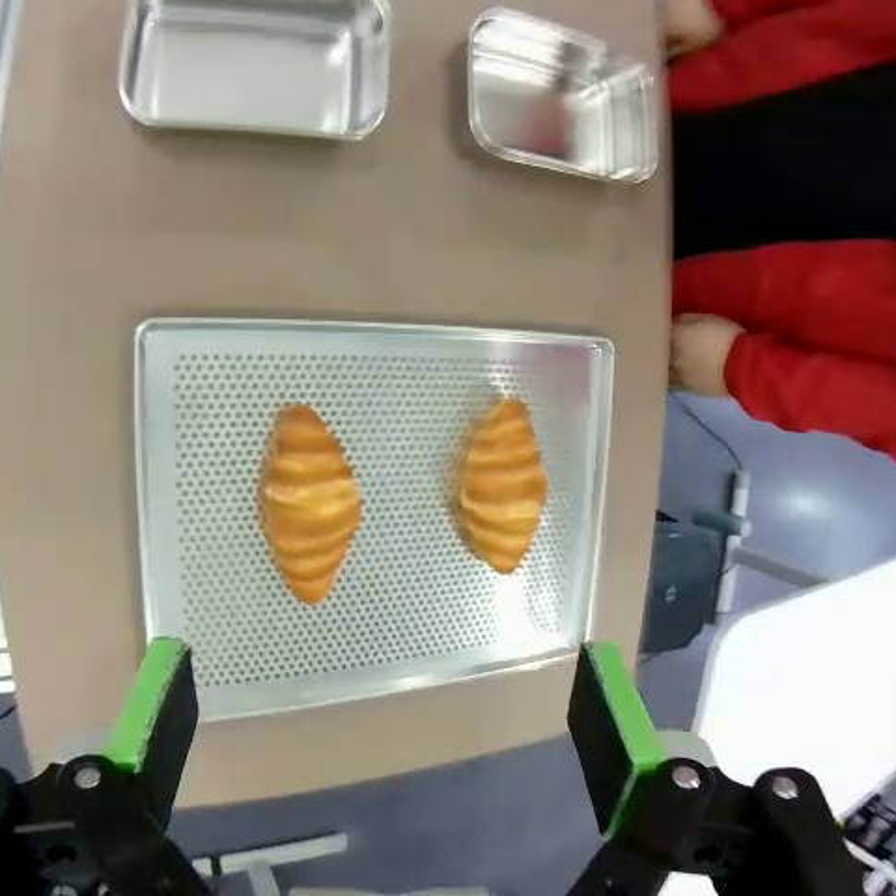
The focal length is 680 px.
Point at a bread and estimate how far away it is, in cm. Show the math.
Pixel: (312, 504)
Opposite edges: (310, 407), (310, 603)
Size in pixels = 603 − 407 = 196 px
True size ≈ 14.6 cm
Depth = focal length × true size ÷ size in pixels = 680 × 14.6 ÷ 196 = 50.7 cm
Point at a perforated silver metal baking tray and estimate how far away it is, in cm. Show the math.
Pixel: (415, 615)
Opposite edges: (374, 325), (374, 695)
Size in pixels = 695 − 325 = 370 px
True size ≈ 30.7 cm
Depth = focal length × true size ÷ size in pixels = 680 × 30.7 ÷ 370 = 56.4 cm
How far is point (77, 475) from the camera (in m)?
0.45
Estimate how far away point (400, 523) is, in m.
0.55
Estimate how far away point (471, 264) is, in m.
0.54
